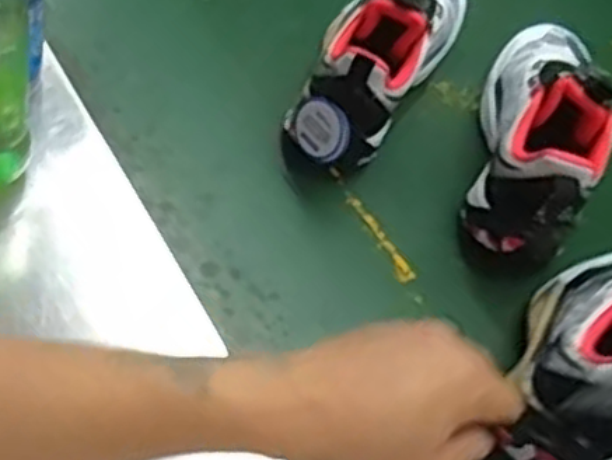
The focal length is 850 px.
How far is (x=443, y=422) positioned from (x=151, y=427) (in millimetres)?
133

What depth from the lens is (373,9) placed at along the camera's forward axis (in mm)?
730

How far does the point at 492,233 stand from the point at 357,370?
13.73 inches

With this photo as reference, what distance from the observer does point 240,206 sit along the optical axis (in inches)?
28.69

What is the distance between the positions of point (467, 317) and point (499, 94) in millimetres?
209

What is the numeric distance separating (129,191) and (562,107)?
335 mm

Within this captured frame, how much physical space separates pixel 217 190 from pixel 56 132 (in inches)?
5.64

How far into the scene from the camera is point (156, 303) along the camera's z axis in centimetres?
63.6

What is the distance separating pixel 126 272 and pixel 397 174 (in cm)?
26.6

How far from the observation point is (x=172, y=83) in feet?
2.607

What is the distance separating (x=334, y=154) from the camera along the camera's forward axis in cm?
73.0

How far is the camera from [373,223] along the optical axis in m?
0.756

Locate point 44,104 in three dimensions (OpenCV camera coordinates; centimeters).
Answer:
(-21.9, -10.8, 70.2)

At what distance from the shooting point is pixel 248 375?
1.297 feet

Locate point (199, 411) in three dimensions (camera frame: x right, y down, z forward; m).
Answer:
(-0.048, 0.082, 0.385)

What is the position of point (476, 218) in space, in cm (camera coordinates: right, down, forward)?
(12.4, -0.6, 74.5)

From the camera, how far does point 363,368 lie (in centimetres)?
41.2

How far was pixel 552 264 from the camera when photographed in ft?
2.467
